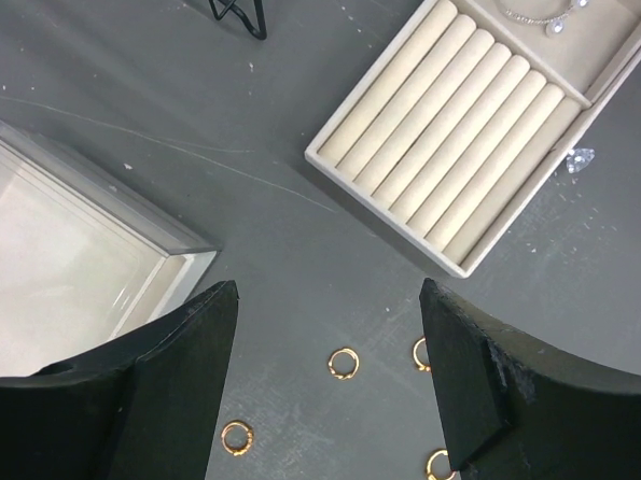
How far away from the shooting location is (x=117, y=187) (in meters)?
0.265

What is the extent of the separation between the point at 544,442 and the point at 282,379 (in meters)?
0.253

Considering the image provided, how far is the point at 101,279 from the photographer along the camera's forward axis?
0.845ft

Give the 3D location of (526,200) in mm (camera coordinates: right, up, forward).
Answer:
(131, 25, 265)

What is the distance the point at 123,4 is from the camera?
0.301m

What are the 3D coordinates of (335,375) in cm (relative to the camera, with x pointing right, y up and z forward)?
(1.1, -9.5, 29.7)

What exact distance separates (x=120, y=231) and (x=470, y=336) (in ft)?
0.728

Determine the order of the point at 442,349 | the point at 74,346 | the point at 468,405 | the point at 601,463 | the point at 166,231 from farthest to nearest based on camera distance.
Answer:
1. the point at 74,346
2. the point at 166,231
3. the point at 442,349
4. the point at 468,405
5. the point at 601,463

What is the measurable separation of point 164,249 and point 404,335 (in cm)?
17.7

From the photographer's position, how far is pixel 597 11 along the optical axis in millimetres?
290

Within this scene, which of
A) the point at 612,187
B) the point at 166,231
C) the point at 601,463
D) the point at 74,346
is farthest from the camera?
the point at 612,187

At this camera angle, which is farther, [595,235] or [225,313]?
[595,235]

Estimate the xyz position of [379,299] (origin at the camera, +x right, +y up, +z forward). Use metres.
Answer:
(0.042, -0.042, 0.298)

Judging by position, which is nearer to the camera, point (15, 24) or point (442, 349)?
point (442, 349)

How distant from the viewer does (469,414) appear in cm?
9.8

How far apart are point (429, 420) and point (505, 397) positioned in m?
0.245

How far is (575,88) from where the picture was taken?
0.274 meters

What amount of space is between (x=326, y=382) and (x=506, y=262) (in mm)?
154

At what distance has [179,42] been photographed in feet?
0.984

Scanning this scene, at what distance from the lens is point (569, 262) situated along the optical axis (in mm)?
295

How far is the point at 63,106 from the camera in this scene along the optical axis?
11.88 inches

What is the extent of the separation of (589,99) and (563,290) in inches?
5.16

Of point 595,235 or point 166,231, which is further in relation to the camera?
point 595,235
